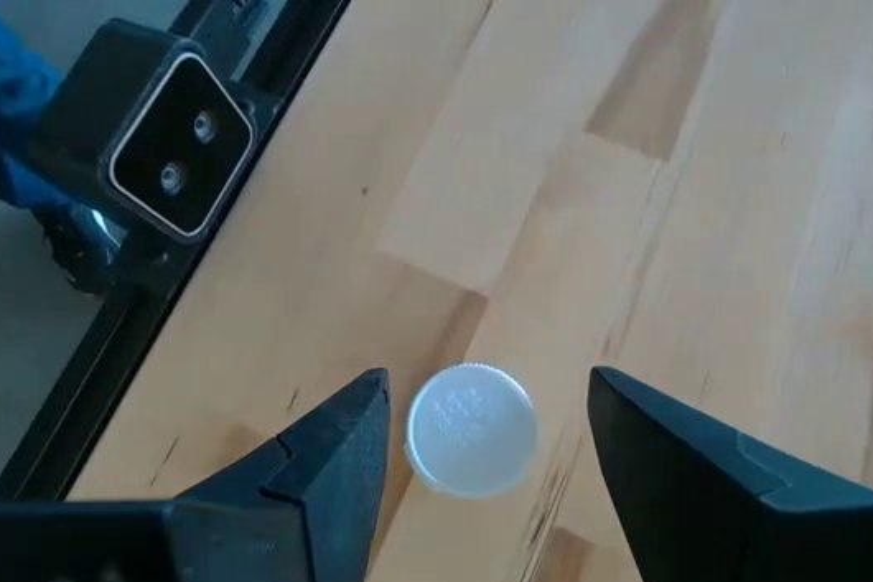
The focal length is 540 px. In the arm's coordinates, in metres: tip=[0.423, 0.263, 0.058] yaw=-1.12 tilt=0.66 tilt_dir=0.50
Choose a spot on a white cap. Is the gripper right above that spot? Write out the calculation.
White cap: at (471, 431)
Where the gripper would land: (498, 387)
Gap right in the picture ~ -0.006 m
Gap up in the picture ~ -0.009 m
Picture right, in the arm's axes = (cos(yaw), sin(yaw)) = (cos(-1.12), sin(-1.12)) = (0.436, -0.900)
Picture up, in the arm's axes = (-sin(yaw), cos(yaw)) = (0.900, 0.436)
Move = gap right * picture right + gap up * picture up = -0.006 * (0.436, -0.900) + (-0.009) * (0.900, 0.436) = (-0.011, 0.001) m
New position = tip + move = (0.423, 0.263) + (-0.011, 0.001) = (0.412, 0.264) m
Distance to move = sqrt((-0.011)**2 + 0.001**2) = 0.011 m
Lined up (within 0.02 m)? 0.011 < 0.02, so yes
